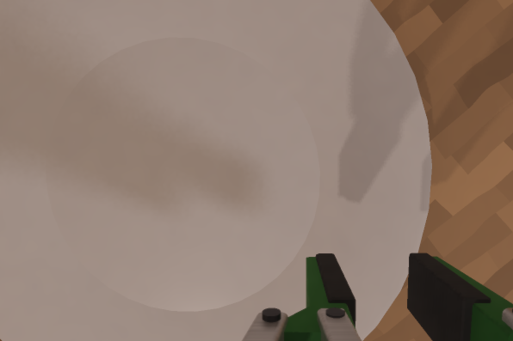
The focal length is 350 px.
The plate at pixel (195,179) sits 10.5 cm from the gripper's fingertips.
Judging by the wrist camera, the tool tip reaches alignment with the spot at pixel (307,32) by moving up.
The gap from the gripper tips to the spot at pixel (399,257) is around 5.2 cm.
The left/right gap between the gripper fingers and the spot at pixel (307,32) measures 2.3 cm to the left.
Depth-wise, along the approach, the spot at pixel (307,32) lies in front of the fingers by 5.1 cm.
